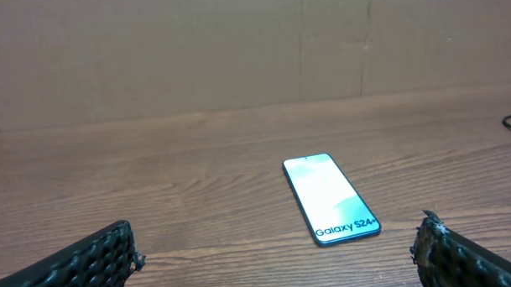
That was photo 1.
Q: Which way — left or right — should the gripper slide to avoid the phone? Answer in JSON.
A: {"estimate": "left"}
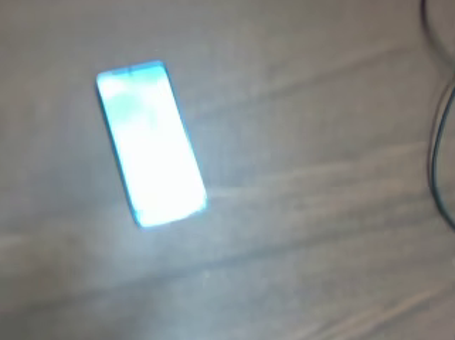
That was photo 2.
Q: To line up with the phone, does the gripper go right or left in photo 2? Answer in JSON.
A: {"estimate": "left"}
